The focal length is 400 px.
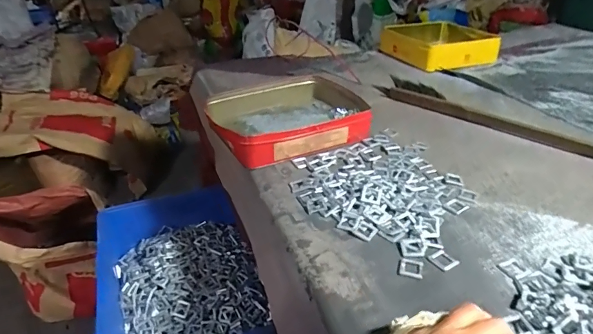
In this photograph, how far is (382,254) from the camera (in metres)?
0.467

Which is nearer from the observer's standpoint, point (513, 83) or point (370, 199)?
point (370, 199)

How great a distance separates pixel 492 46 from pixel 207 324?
98.0 centimetres

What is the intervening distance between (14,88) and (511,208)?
218.8cm

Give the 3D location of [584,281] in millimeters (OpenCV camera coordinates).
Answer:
(305, 121, 426)

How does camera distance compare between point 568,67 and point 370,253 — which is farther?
point 568,67

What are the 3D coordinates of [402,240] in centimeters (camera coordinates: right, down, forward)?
(12.9, 8.9, 48.9)

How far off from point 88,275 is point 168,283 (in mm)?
622

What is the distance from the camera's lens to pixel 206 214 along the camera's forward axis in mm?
858

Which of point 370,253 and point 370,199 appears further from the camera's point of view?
point 370,199

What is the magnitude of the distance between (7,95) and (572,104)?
220.2 cm

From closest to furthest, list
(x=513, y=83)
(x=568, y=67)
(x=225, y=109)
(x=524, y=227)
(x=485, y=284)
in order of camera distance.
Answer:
1. (x=485, y=284)
2. (x=524, y=227)
3. (x=225, y=109)
4. (x=513, y=83)
5. (x=568, y=67)

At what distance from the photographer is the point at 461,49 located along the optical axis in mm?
1056

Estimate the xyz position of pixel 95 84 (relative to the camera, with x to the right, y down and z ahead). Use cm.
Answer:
(-101.1, -41.7, 202.9)

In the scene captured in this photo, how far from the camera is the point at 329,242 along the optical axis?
1.578 feet

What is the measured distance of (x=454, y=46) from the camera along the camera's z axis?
1044mm

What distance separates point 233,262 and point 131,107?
186.0 centimetres

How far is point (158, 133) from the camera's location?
219.2cm

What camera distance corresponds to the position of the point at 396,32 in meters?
1.205

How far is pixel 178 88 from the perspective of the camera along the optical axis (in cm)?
261.4

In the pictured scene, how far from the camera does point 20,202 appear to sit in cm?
114.1

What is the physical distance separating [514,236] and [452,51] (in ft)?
2.268

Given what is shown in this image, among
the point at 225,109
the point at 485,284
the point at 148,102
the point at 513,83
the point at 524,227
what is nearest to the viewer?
the point at 485,284
